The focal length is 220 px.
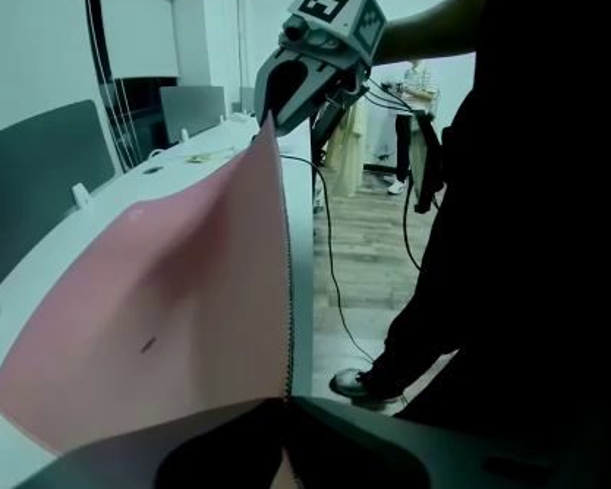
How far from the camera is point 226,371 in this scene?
152 mm

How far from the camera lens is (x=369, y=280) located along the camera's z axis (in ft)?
4.456

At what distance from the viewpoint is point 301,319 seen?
21.2cm

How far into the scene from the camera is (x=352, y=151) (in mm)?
1144

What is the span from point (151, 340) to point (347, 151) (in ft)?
3.938

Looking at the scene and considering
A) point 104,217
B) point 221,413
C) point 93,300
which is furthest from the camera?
point 104,217

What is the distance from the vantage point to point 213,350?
16.8 centimetres

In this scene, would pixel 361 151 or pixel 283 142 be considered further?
pixel 361 151

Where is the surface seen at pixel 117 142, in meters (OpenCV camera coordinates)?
(-0.896, -0.546, 0.844)

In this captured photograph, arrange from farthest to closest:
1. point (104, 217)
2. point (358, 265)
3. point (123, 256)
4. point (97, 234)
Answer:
point (358, 265) > point (104, 217) > point (97, 234) > point (123, 256)

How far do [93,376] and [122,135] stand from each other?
1.236m

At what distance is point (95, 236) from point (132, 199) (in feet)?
0.481

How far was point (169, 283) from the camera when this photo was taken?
23.3 centimetres

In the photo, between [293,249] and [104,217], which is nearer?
[293,249]

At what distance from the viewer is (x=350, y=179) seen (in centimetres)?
122.5

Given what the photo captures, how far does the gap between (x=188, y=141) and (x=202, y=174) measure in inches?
22.97

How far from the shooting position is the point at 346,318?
1106 mm

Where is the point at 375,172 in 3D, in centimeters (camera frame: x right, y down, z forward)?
(101.3, -105.9, 314.8)

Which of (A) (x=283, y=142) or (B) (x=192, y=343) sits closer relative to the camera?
(B) (x=192, y=343)

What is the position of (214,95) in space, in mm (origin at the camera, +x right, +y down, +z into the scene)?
(-538, -955, 1218)

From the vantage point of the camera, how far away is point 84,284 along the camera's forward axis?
21.7 centimetres

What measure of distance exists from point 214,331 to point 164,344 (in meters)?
0.054

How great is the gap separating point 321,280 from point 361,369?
0.580 meters
